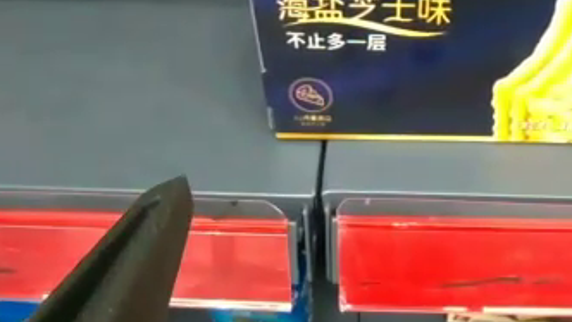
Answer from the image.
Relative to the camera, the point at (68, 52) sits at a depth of 301 mm.
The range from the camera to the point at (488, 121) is 216 mm.
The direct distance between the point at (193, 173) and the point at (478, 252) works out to 116 mm.
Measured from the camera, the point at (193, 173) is 234 mm away.
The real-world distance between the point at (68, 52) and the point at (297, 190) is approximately 150 mm.
